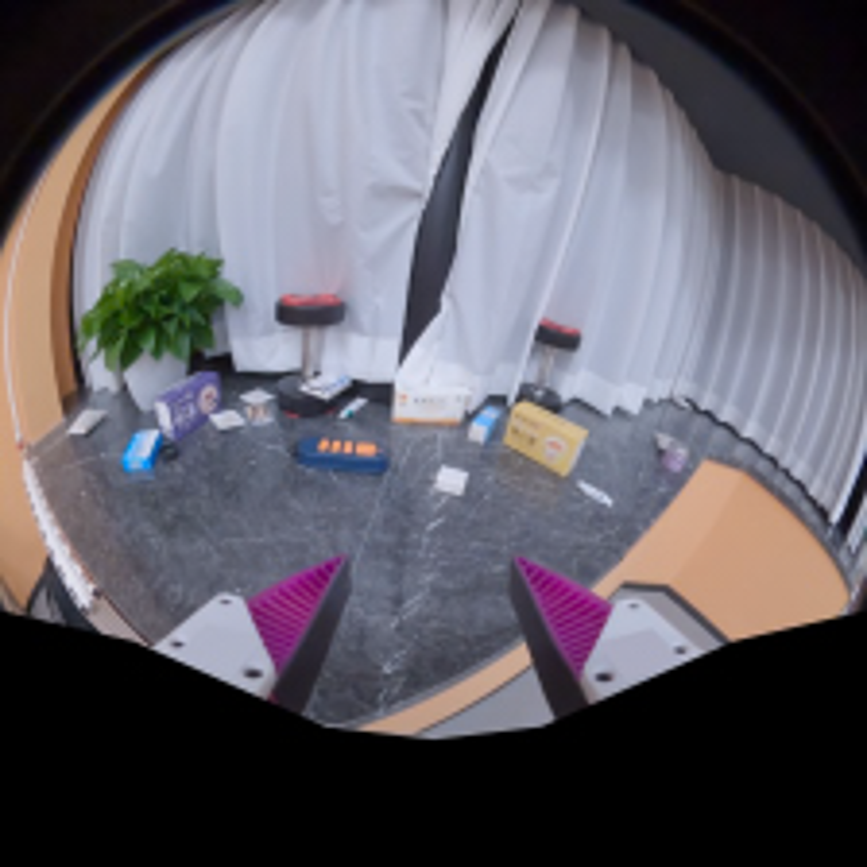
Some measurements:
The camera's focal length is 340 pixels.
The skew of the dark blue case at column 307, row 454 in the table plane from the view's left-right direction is 1 deg.
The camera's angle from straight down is 60 deg.
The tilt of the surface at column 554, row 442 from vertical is 1 deg.
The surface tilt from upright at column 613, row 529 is 90 deg.
